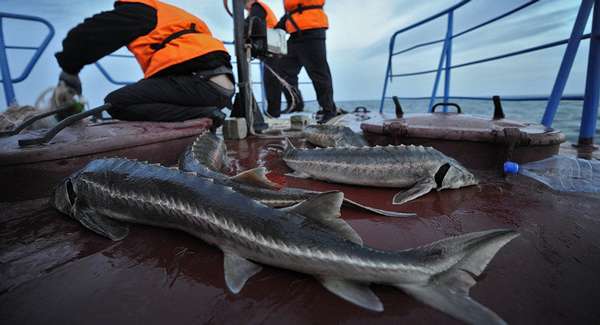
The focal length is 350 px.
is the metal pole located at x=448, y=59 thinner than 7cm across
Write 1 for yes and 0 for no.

1

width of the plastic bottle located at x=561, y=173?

Approximately 10cm.

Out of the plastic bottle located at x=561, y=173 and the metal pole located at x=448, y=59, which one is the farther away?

The metal pole.

